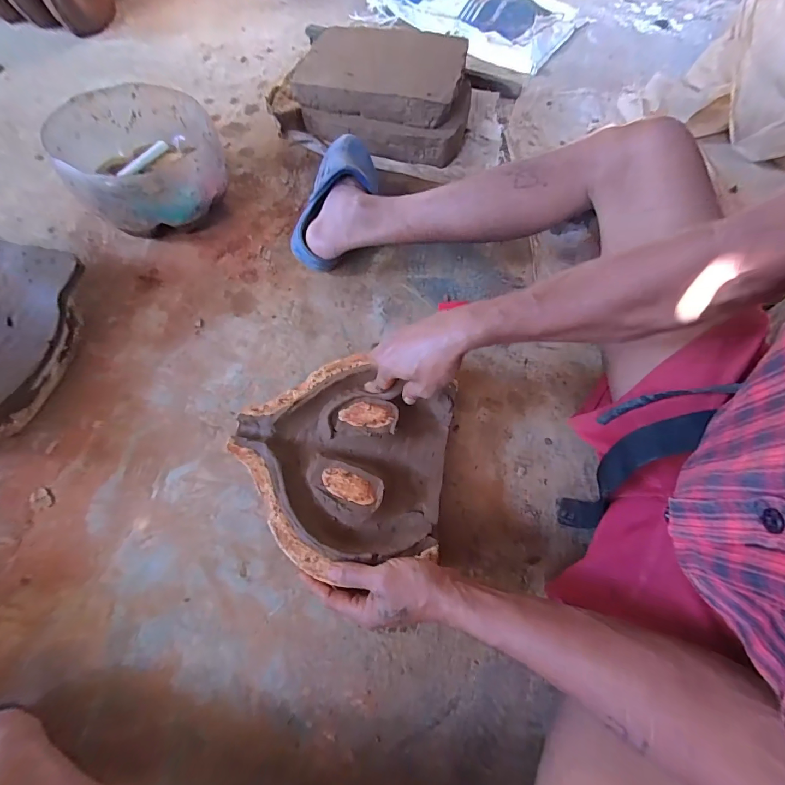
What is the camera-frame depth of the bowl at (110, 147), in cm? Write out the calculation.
Edge pixels: (47, 154), (224, 154)
Physical size across the view: about 29.7 cm
Size in pixels = 224 - 47 = 177 px
Focal length: about 380 px
Distance = focal length * physical size / size in pixels = 380 * 29.7 / 177 = 63.8 cm
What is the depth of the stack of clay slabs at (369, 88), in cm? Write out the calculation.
Edge pixels: (290, 91), (470, 91)
Physical size across the view: about 36.6 cm
Size in pixels = 470 - 290 = 180 px
Distance = focal length * physical size / size in pixels = 380 * 36.6 / 180 = 77.3 cm
